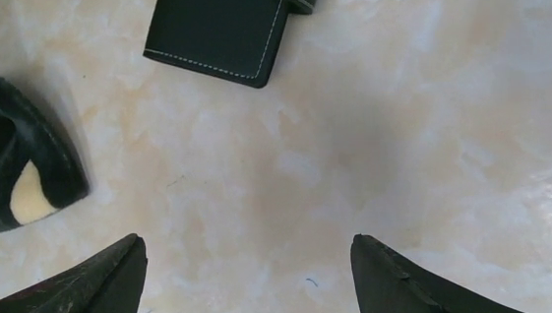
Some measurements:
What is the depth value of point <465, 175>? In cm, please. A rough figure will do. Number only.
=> 19
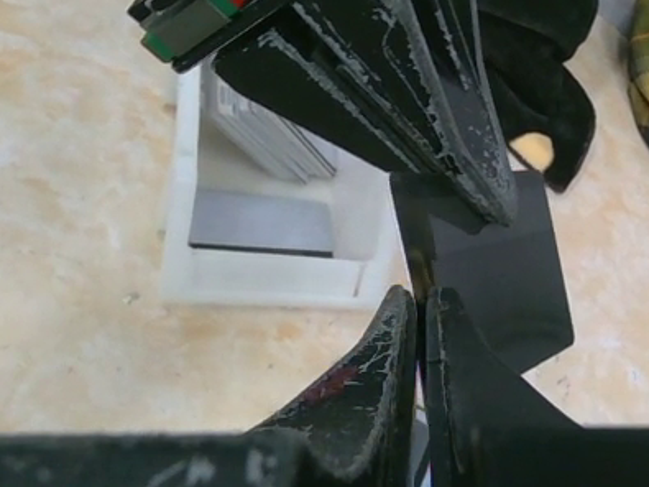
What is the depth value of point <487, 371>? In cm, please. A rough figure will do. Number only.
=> 10
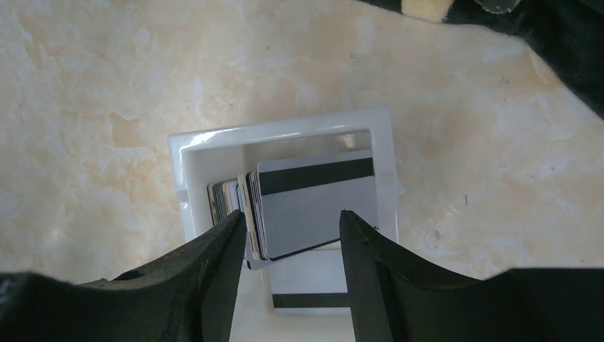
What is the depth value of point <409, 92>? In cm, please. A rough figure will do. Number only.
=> 21
